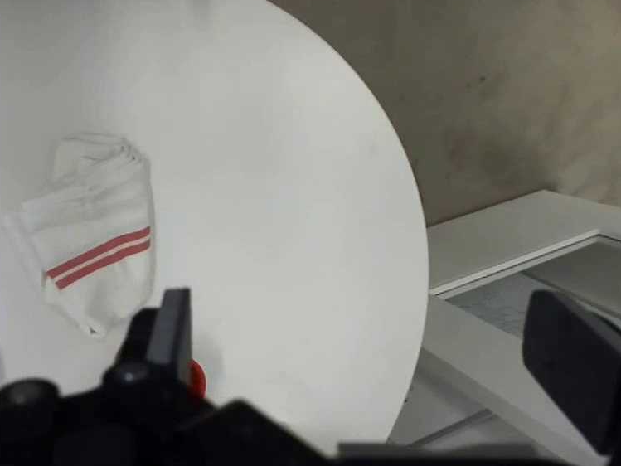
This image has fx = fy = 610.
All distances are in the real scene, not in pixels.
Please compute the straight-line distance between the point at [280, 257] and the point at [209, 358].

About 15.8 centimeters.

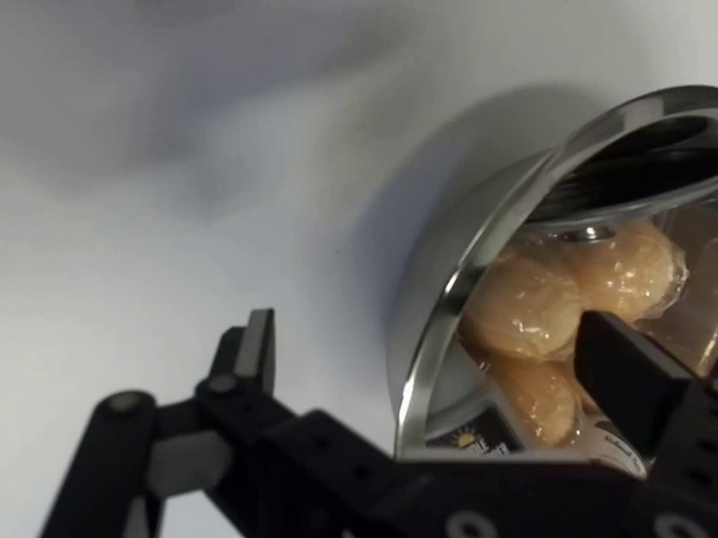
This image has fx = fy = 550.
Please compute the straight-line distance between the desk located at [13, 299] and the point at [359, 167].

About 16.2 centimeters.

